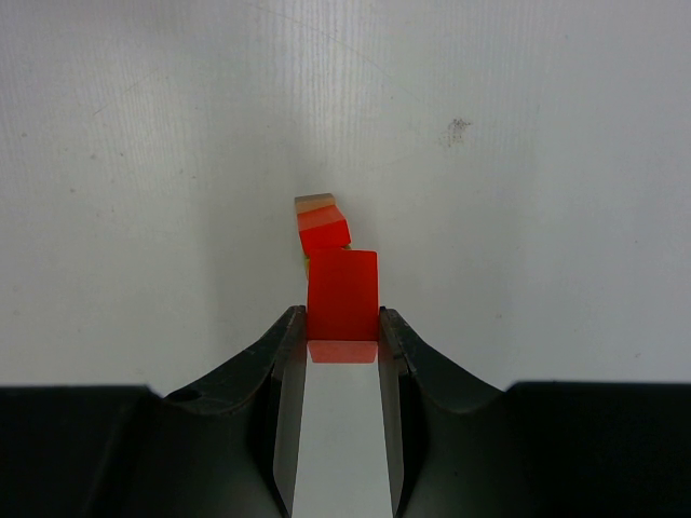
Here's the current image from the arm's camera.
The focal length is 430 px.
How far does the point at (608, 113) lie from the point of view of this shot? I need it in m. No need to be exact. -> approximately 0.28 metres
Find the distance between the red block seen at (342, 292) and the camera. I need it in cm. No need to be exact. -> approximately 15 centimetres
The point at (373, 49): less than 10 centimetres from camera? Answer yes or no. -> no
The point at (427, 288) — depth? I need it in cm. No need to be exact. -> approximately 31 centimetres
